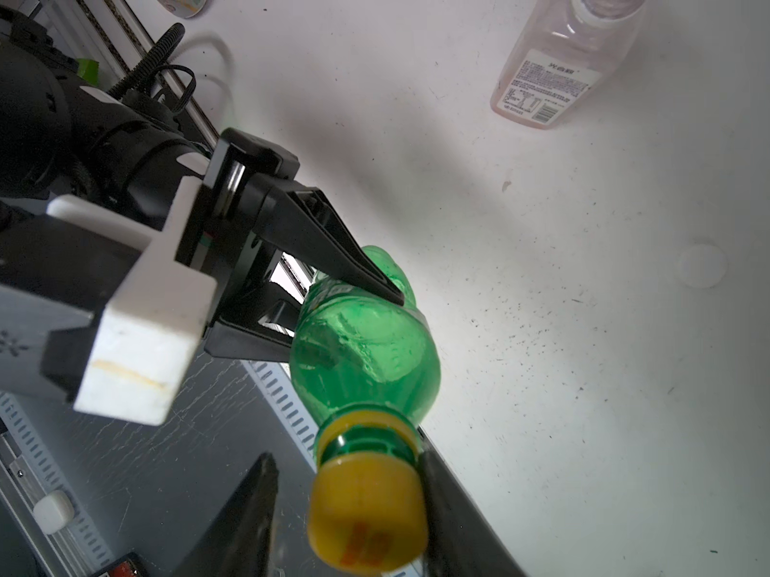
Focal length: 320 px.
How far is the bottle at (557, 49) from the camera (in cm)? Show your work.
Real span ~ 6.5 cm
Edges: (522, 31), (608, 76)
Span in pixels = sqrt((608 - 522)**2 + (76 - 31)**2) = 97 px
Distance = focal length * real span / span in pixels = 320 * 6.5 / 97 = 21.4 cm
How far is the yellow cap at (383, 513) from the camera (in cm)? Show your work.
Real span ~ 2.8 cm
Edges: (309, 513), (425, 513)
Span in pixels = 425 - 309 = 116 px
Distance = focal length * real span / span in pixels = 320 * 2.8 / 116 = 7.7 cm
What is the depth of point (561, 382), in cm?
34.0
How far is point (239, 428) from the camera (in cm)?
41.0
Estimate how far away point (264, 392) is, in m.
0.402
